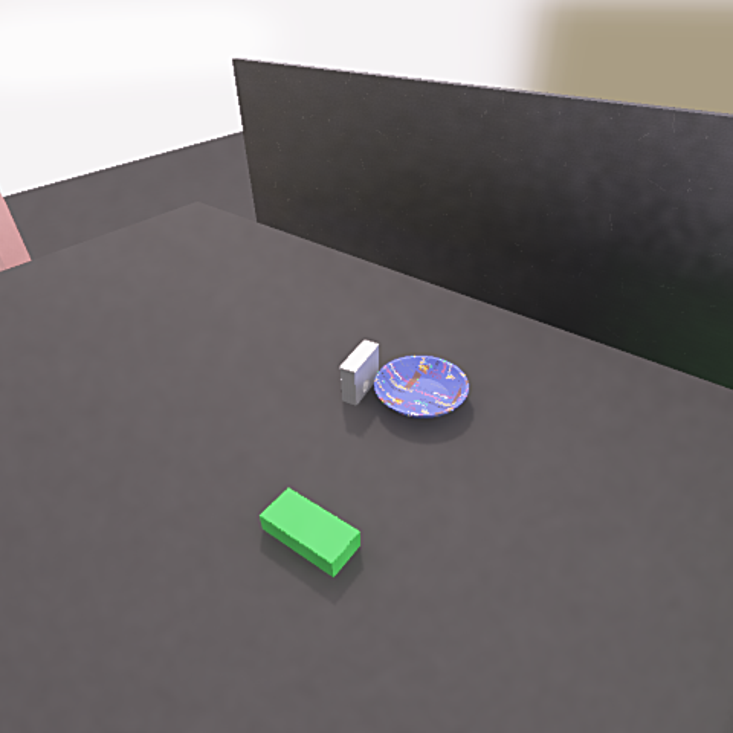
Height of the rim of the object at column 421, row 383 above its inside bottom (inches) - 1 in
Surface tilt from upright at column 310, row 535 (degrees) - 90 degrees
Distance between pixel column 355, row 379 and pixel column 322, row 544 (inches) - 9 in
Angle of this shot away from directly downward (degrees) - 52 degrees
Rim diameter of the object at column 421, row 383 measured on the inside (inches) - 5 in
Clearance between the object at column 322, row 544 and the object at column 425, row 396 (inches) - 7 in
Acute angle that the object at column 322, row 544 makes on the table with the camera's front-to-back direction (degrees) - 53 degrees
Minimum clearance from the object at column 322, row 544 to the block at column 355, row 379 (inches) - 7 in
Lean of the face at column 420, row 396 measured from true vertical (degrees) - 90 degrees
